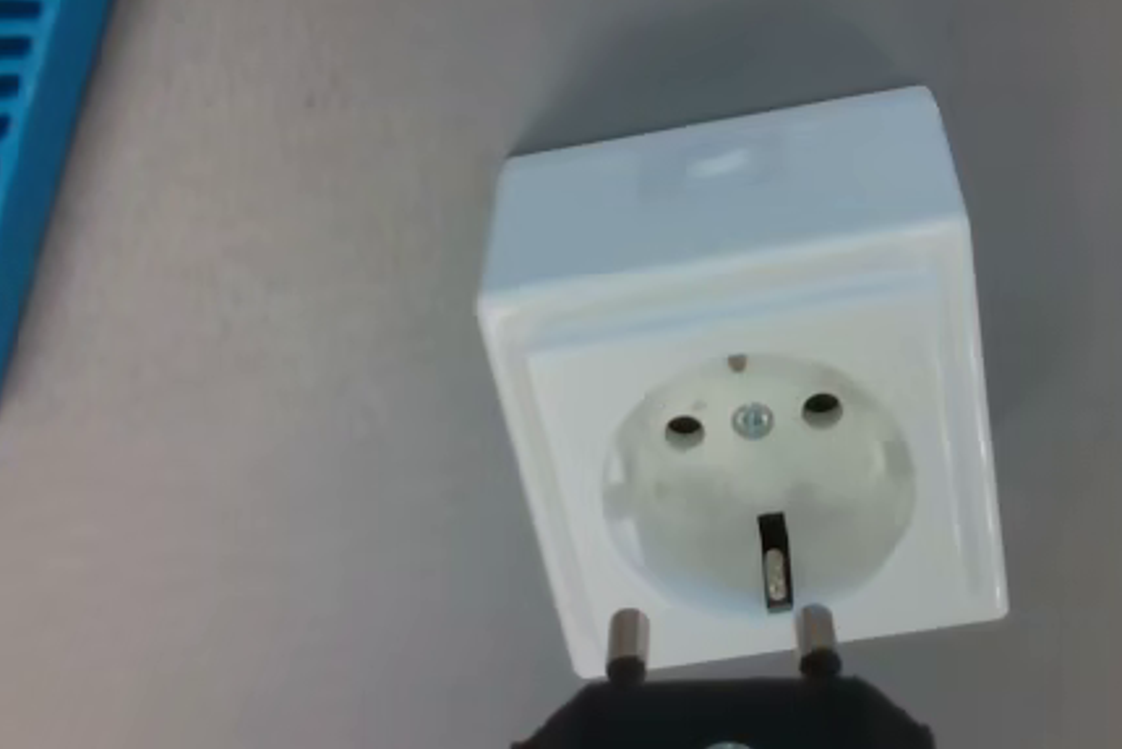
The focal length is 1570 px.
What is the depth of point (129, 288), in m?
0.240
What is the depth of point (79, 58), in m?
0.209
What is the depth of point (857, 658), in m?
0.278
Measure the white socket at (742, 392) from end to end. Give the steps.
Real size ~ 7.4 cm
Edges: (701, 127), (783, 648)
Size in the image = sqrt((783 - 701)**2 + (648 - 127)**2) = 527 px
